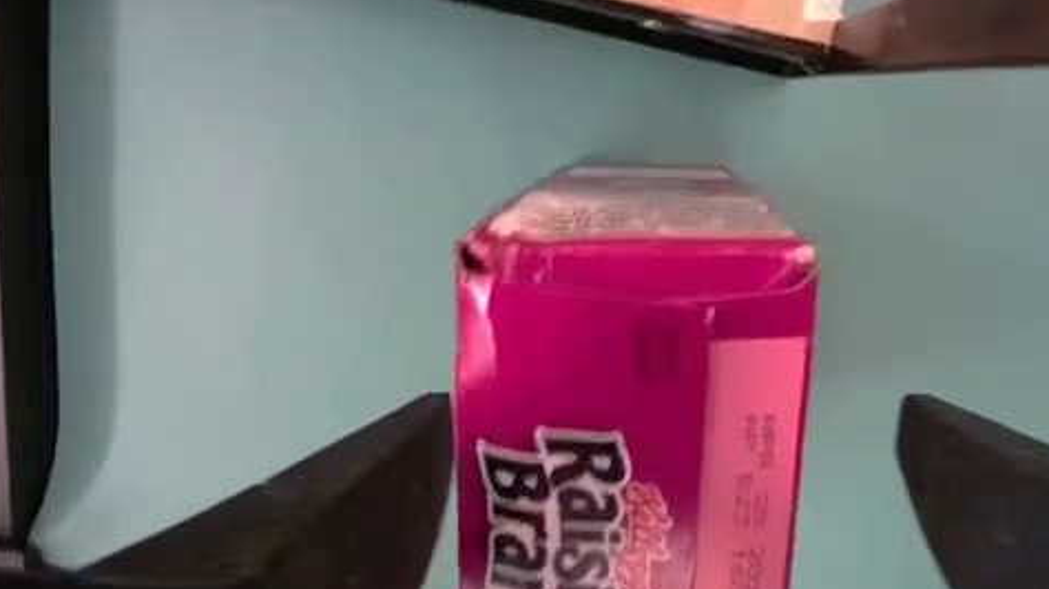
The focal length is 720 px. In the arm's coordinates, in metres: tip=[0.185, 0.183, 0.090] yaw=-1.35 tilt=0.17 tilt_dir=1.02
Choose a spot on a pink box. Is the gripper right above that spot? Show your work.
Pink box: pixel (636, 273)
Where the gripper would land: (681, 423)
Gap right in the image ≈ -0.005 m
Gap up in the image ≈ 0.029 m
Image right, in the arm's axes = (cos(yaw), sin(yaw)) = (cos(-1.35), sin(-1.35)) = (0.219, -0.976)
Image up, in the arm's axes = (-sin(yaw), cos(yaw)) = (0.976, 0.219)
Move = gap right × image right + gap up × image up = -0.005 × (0.219, -0.976) + 0.029 × (0.976, 0.219) = (0.027, 0.011) m
Goal = tip + move = (0.185, 0.183) + (0.027, 0.011) = (0.212, 0.194) m
Length of the move = √(0.027² + 0.011²) = 0.029 m
Lined up (within 0.02 m)? 0.029 ≥ 0.02, so no
